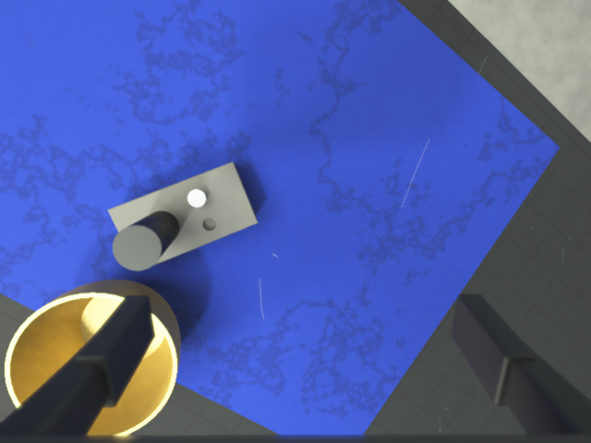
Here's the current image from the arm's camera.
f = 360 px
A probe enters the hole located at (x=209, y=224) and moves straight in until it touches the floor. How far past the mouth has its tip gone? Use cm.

0.4cm.

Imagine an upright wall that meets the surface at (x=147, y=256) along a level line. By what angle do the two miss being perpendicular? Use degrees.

0°.

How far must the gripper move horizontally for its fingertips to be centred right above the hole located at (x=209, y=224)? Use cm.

3.5cm.

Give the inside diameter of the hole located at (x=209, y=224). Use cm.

0.8cm.

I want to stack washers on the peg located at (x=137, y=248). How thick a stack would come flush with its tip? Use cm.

5.7cm.

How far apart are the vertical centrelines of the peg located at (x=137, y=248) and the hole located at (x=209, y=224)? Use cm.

2.7cm.

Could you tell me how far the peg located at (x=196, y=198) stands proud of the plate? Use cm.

0.6cm.

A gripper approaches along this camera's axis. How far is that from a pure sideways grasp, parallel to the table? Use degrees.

77°.

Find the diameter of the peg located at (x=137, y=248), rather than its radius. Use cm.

2.0cm.

